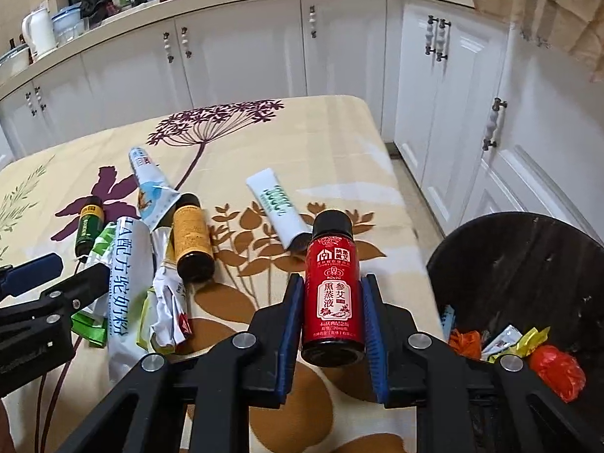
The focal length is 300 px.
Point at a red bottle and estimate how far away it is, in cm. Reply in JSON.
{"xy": [333, 338], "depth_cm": 9.6}
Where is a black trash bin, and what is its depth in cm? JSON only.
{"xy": [524, 270], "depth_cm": 30.8}
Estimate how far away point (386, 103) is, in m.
1.14
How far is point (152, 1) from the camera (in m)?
1.07
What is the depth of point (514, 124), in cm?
48.5
